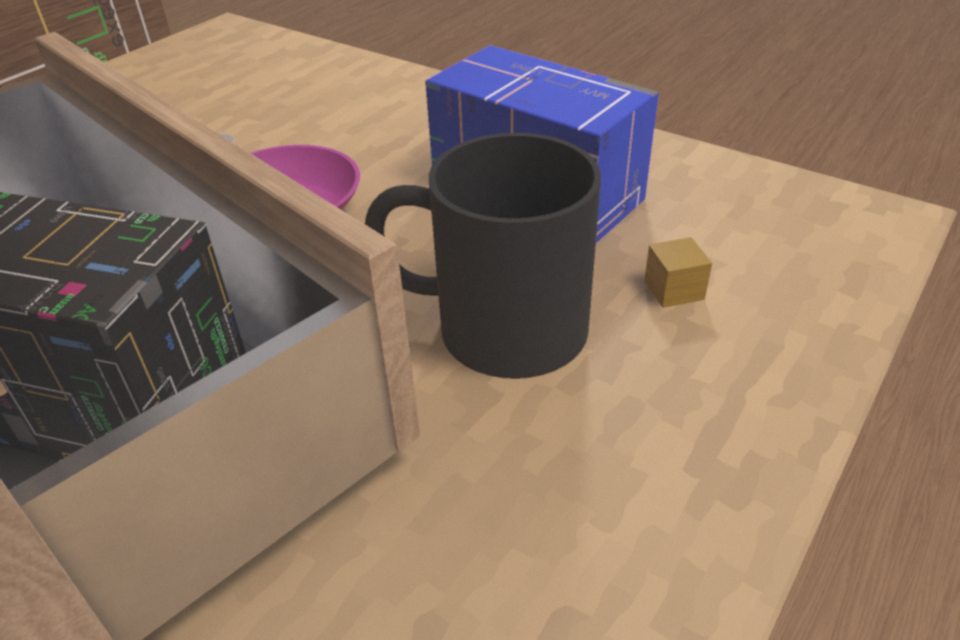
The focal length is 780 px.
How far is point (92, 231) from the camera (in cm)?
30.1
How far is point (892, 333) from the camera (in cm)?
39.9
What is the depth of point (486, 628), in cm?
28.6
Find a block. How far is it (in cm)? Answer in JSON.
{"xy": [677, 272], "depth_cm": 40.5}
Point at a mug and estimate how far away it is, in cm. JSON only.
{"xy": [508, 264], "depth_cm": 33.7}
